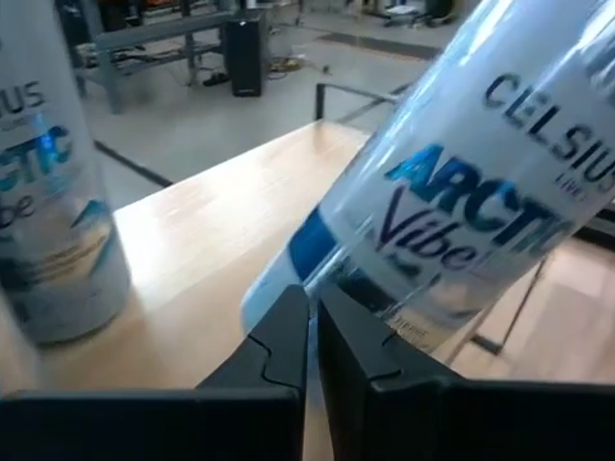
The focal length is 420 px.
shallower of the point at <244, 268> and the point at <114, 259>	The point at <114, 259>.
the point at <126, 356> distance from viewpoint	0.162 metres.
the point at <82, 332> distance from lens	0.166 metres.
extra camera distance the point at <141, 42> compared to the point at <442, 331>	2.842 metres.
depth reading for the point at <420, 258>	0.105 metres.
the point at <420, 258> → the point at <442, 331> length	0.026 metres.
